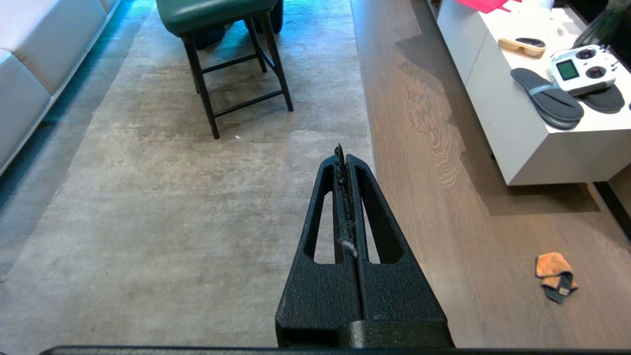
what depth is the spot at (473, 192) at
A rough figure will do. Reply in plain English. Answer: The spot at (473, 192) sits 1.33 m from the camera.
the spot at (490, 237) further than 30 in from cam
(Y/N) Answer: Y
